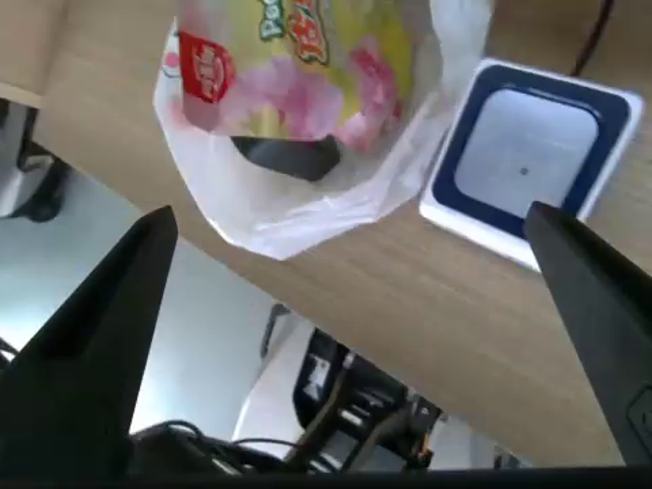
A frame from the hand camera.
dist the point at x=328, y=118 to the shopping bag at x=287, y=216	7.8 centimetres
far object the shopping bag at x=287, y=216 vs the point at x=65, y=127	The point at x=65, y=127
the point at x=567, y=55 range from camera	30.2 centimetres
